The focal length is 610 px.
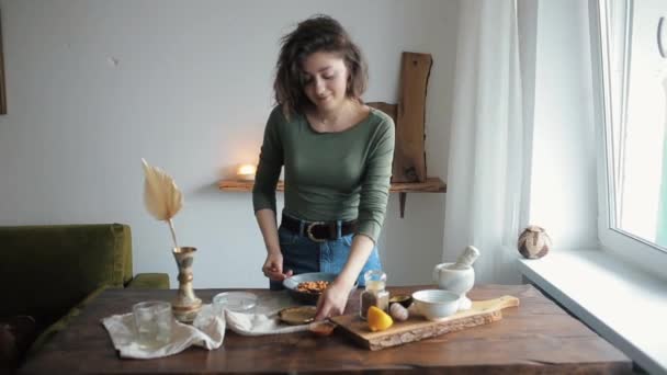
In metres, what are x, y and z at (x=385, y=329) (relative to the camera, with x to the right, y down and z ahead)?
(0.12, 0.33, 1.43)

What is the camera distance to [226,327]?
1.50 m

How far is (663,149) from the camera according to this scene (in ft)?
6.61

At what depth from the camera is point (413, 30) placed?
9.80 ft

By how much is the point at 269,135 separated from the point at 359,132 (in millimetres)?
302

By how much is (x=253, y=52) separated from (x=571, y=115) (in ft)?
4.92

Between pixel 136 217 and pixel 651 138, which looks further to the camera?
pixel 136 217

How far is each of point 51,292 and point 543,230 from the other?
2.12 metres

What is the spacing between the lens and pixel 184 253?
1.48 meters

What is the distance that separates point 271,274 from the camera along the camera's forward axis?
1.78 metres

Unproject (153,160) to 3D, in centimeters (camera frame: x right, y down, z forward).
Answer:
(-90, -13, 301)

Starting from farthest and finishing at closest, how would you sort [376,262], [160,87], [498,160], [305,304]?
[160,87] > [498,160] > [376,262] > [305,304]

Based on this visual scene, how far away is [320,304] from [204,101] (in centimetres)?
172

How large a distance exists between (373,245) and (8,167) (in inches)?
84.3

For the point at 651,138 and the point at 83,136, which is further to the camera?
the point at 83,136

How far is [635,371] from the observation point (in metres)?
1.59

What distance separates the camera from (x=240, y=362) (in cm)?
132

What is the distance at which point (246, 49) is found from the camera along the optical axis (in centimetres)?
296

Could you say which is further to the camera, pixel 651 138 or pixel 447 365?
pixel 651 138

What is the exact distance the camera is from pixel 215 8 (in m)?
2.93

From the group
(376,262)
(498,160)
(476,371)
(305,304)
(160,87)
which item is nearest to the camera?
(476,371)

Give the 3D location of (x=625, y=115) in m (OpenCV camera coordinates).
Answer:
(1.09, -0.27, 2.25)

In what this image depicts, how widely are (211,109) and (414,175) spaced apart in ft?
3.46
